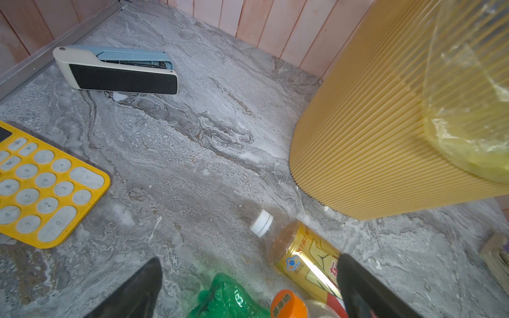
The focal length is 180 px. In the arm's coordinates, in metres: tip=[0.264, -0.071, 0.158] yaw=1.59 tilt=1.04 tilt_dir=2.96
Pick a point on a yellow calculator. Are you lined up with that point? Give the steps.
Yellow calculator: at (52, 188)
Spot straight below the gripper: (209, 274)
Error right in the image ~ -0.180 m
Error up in the image ~ 0.077 m
Image right, in the arm's axes = (cos(yaw), sin(yaw)) = (cos(1.59), sin(1.59)) = (-0.019, 1.000)
Image up, in the arm's axes = (-sin(yaw), cos(yaw)) = (-1.000, -0.019)
Move = error right * image right + error up * image up = -0.180 * (-0.019, 1.000) + 0.077 * (-1.000, -0.019) = (-0.074, -0.181) m
Goal = tip + move = (0.264, -0.071) + (-0.074, -0.181) = (0.190, -0.252) m
Distance to move = sqrt((-0.074)**2 + (-0.181)**2) = 0.196 m
Lined up (within 0.02 m)? 0.196 >= 0.02, so no
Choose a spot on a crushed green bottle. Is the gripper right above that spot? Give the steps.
Crushed green bottle: at (225, 301)
Spot straight below the gripper: (209, 274)
Error right in the image ~ 0.012 m
Error up in the image ~ -0.022 m
Image right, in the arm's axes = (cos(yaw), sin(yaw)) = (cos(1.59), sin(1.59)) = (-0.019, 1.000)
Image up, in the arm's axes = (-sin(yaw), cos(yaw)) = (-1.000, -0.019)
Move = error right * image right + error up * image up = 0.012 * (-0.019, 1.000) + (-0.022) * (-1.000, -0.019) = (0.022, 0.012) m
Goal = tip + move = (0.264, -0.071) + (0.022, 0.012) = (0.286, -0.059) m
Distance to move = sqrt(0.022**2 + 0.012**2) = 0.025 m
Lined up (within 0.02 m)? 0.025 >= 0.02, so no
